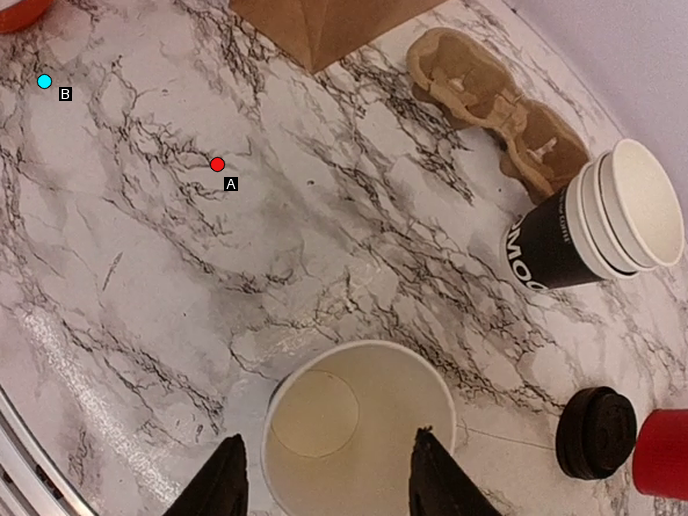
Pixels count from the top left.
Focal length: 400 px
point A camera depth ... 28.3 cm.
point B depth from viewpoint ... 25.6 cm.
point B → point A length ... 18.7 cm.
